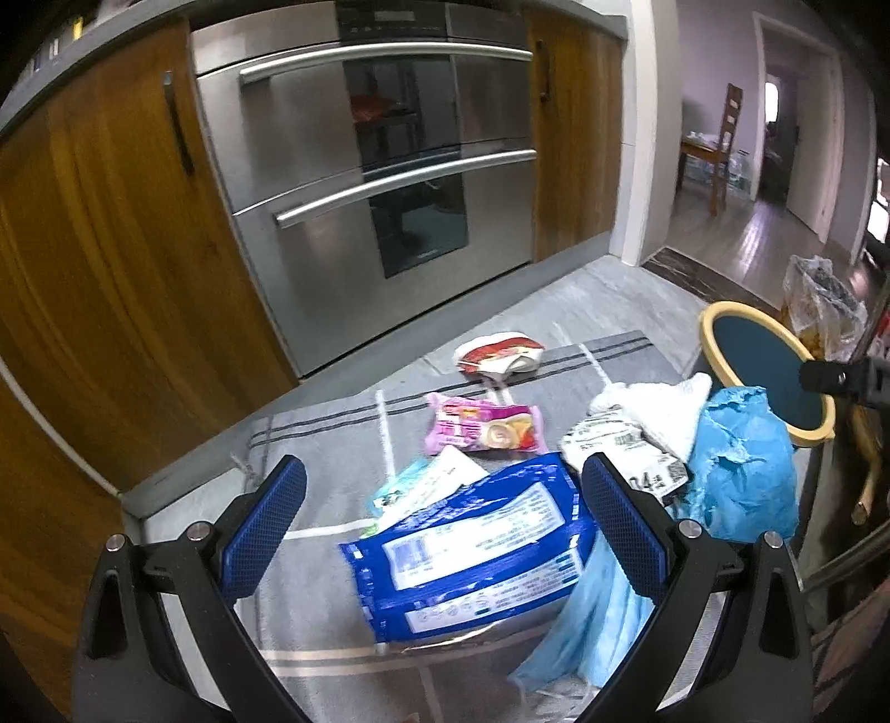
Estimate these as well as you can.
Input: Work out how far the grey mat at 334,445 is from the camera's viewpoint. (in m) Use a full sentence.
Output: The grey mat at 334,445 is at a depth of 0.331 metres.
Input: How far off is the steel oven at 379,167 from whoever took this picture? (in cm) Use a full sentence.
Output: In this image, the depth of the steel oven at 379,167 is roughly 45.3 centimetres.
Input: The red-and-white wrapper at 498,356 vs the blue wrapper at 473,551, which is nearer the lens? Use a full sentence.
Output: For the red-and-white wrapper at 498,356 versus the blue wrapper at 473,551, closer to the camera is the blue wrapper.
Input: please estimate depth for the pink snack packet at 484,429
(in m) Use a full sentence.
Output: The range from the camera to the pink snack packet at 484,429 is 0.289 metres.
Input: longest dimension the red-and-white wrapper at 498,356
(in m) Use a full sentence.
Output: In real life, the red-and-white wrapper at 498,356 is about 0.096 metres long.
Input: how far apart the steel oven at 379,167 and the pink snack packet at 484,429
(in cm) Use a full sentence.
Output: The vector from the steel oven at 379,167 to the pink snack packet at 484,429 has a length of 41.2 centimetres.
